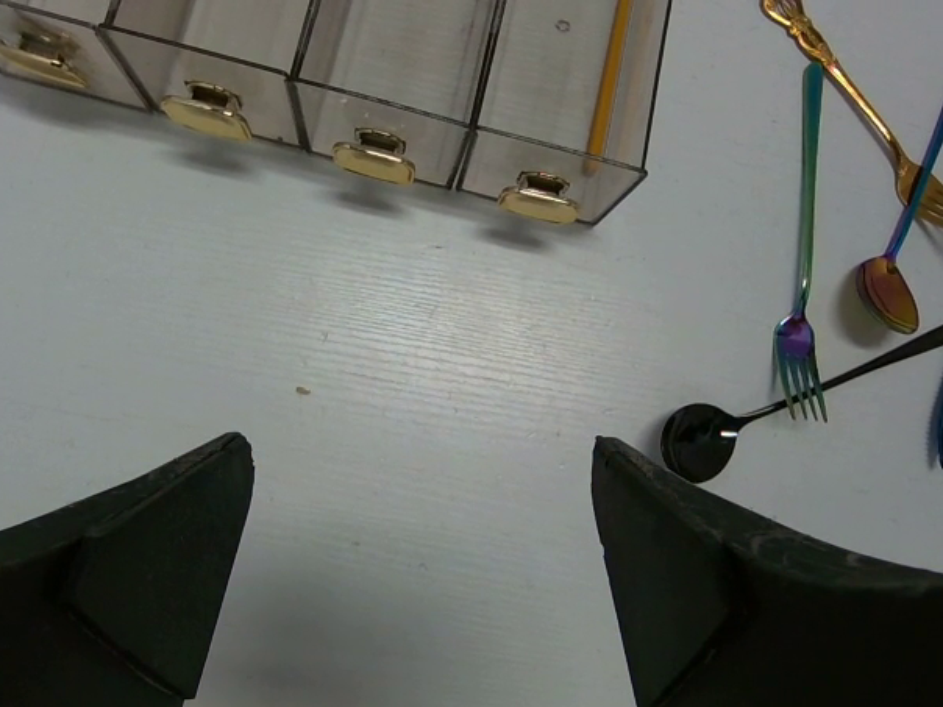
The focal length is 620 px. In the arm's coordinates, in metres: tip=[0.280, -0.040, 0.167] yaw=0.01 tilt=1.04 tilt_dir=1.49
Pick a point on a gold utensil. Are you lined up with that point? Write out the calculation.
Gold utensil: at (929, 214)
Going straight down, the gripper lands at: (387, 461)
Error right in the image ≈ 0.310 m
Error up in the image ≈ 0.141 m
Image right, in the arm's axes = (cos(yaw), sin(yaw)) = (cos(0.01), sin(0.01)) = (1.000, 0.010)
Image up, in the arm's axes = (-sin(yaw), cos(yaw)) = (-0.010, 1.000)
Move = error right · image right + error up · image up = 0.310 · (1.000, 0.010) + 0.141 · (-0.010, 1.000) = (0.309, 0.144) m
New position = tip + move = (0.280, -0.040) + (0.309, 0.144) = (0.589, 0.104) m
Distance to move = √(0.309² + 0.144²) = 0.341 m
Lined up (within 0.02 m)? 0.341 ≥ 0.02, so no
